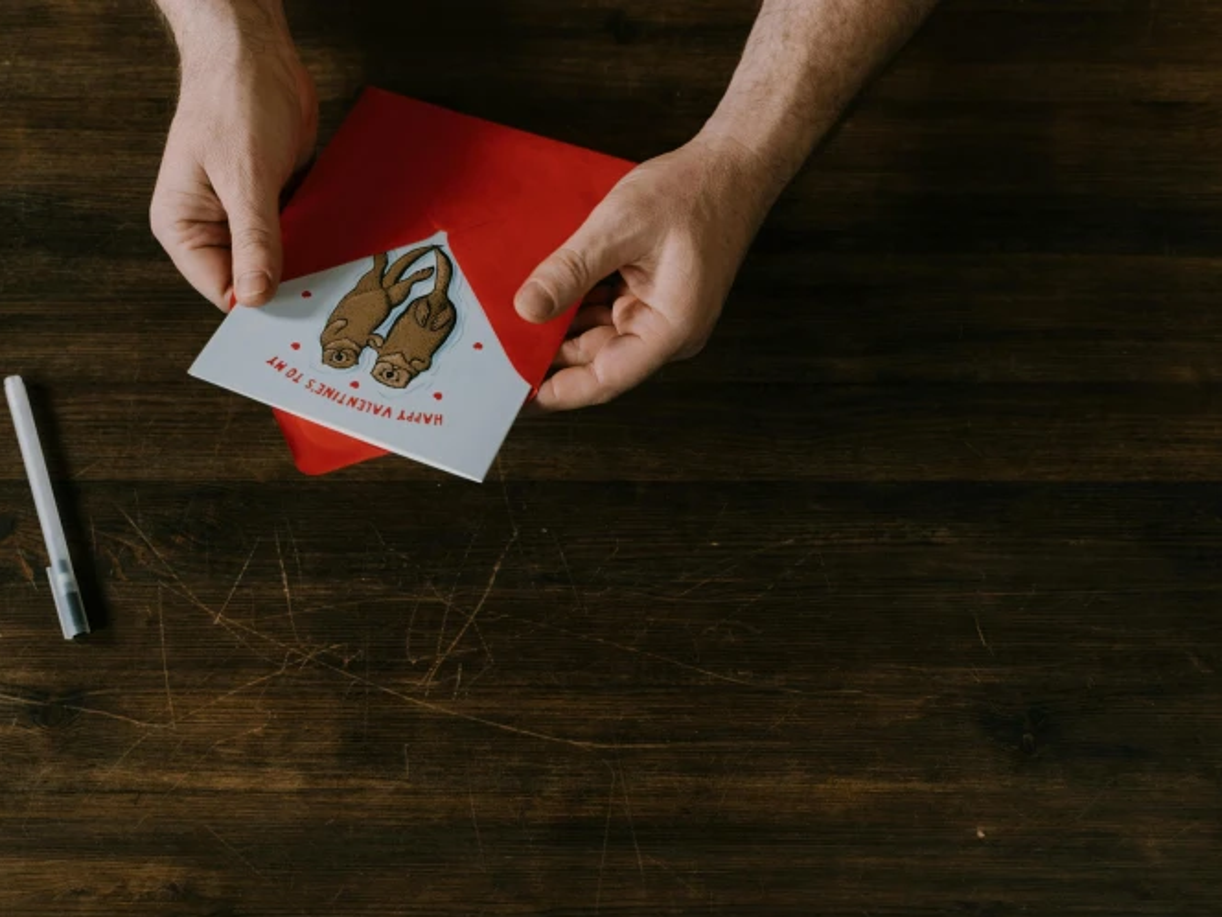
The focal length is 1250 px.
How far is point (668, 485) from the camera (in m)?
0.599
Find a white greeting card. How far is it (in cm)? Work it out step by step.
Position in the image: (378, 358)
Edge pixels: (223, 325), (529, 387)
Apparent span = √((529 − 223)² + (387 − 325)²) = 312 px
True span ≈ 14.3 cm
Distance = focal length × true span / apparent span = 1250 × 14.3 / 312 = 57.3 cm
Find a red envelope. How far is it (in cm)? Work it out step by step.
Position in the image: (429, 196)
Edge pixels: (275, 413), (554, 140)
Apparent span = √((554 − 275)² + (413 − 140)²) = 390 px
True span ≈ 19.4 cm
Distance = focal length × true span / apparent span = 1250 × 19.4 / 390 = 62.2 cm
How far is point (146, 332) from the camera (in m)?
0.611
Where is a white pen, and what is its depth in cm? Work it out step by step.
Position in the image: (46, 514)
Edge pixels: (13, 376), (76, 636)
Apparent span = √((76 − 13)² + (636 − 376)²) = 268 px
True span ≈ 12.3 cm
Distance = focal length × true span / apparent span = 1250 × 12.3 / 268 = 57.4 cm
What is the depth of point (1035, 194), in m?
0.649
